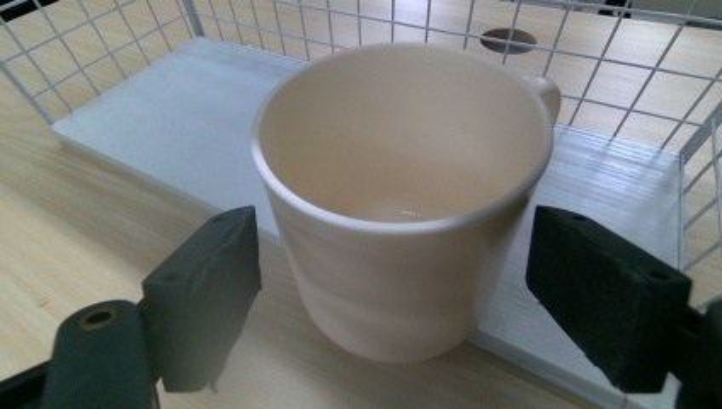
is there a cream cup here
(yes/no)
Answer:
yes
